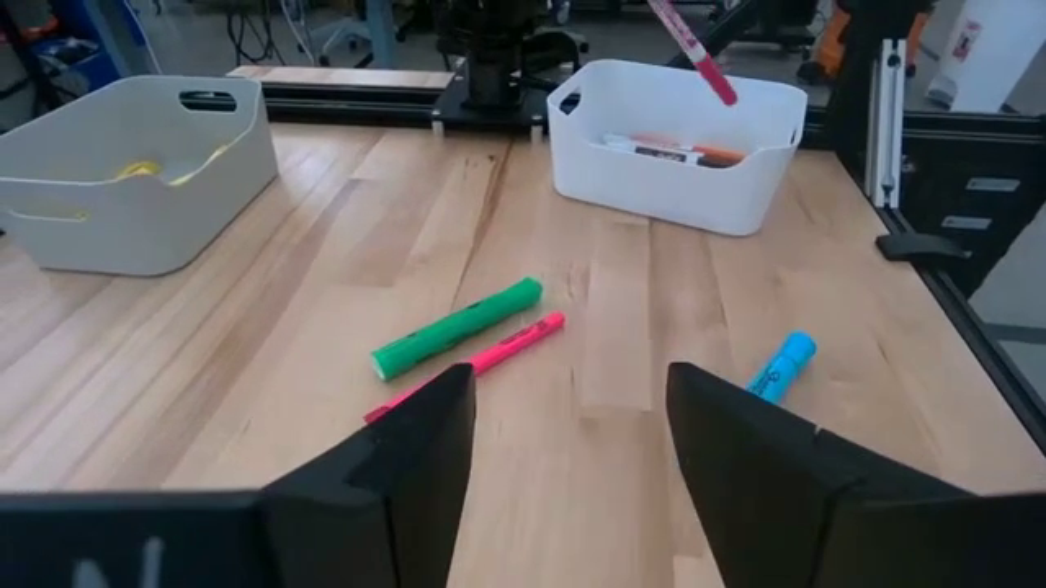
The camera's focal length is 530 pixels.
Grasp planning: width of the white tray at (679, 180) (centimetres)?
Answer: about 18.4 centimetres
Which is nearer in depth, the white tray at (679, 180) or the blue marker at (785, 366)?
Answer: the blue marker
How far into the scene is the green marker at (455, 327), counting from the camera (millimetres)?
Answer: about 328 millimetres
